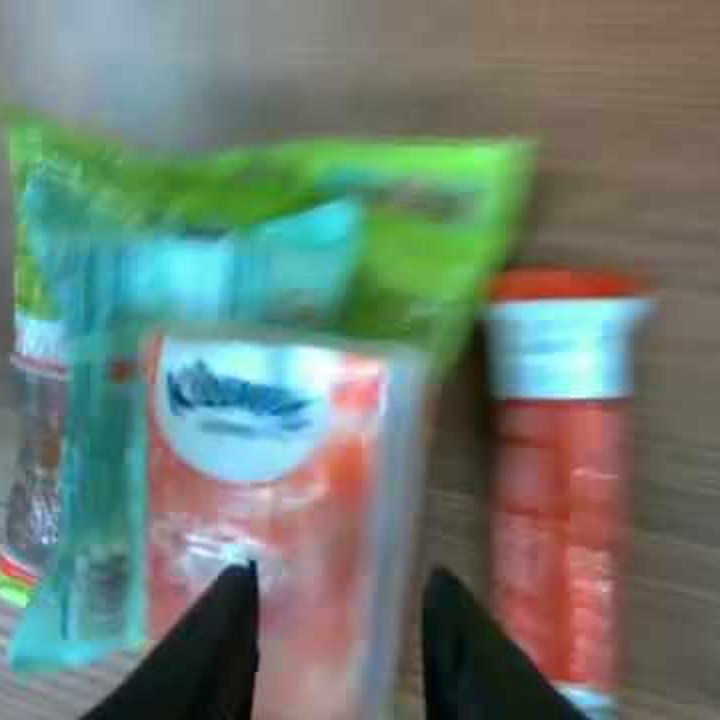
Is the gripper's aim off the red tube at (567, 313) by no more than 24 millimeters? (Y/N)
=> N
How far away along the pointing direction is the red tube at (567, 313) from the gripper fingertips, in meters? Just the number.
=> 0.07
